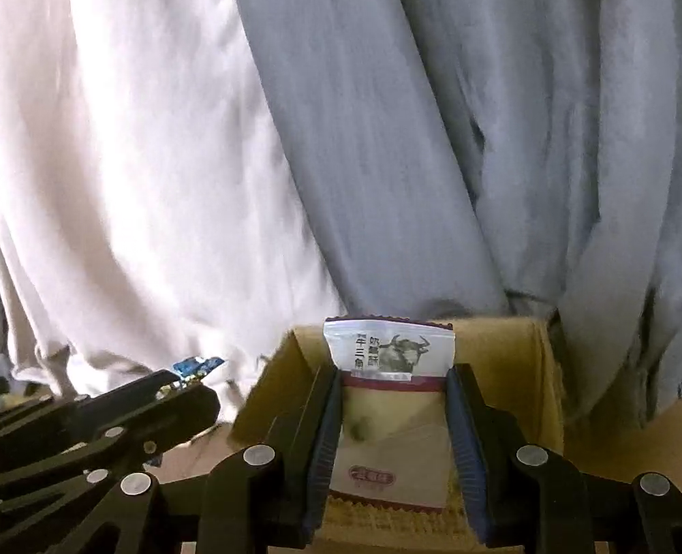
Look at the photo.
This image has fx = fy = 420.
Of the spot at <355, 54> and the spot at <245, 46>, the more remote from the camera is the spot at <245, 46>.
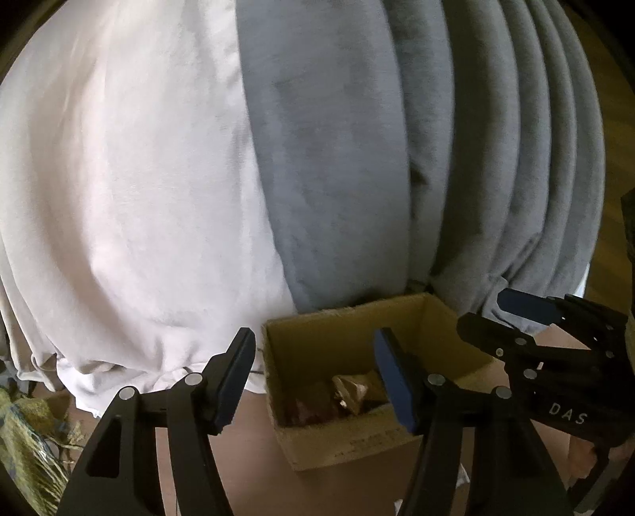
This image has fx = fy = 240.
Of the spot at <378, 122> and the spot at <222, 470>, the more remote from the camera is the spot at <222, 470>.
